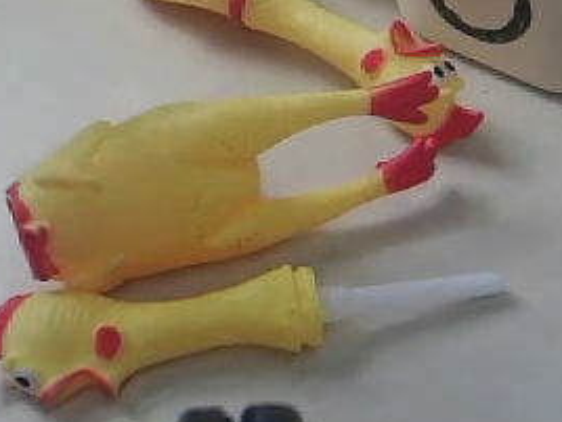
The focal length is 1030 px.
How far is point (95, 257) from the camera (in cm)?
49.4
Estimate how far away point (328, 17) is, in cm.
60.2
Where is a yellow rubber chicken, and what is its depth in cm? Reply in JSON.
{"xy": [154, 192], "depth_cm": 48.8}
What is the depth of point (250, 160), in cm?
50.4
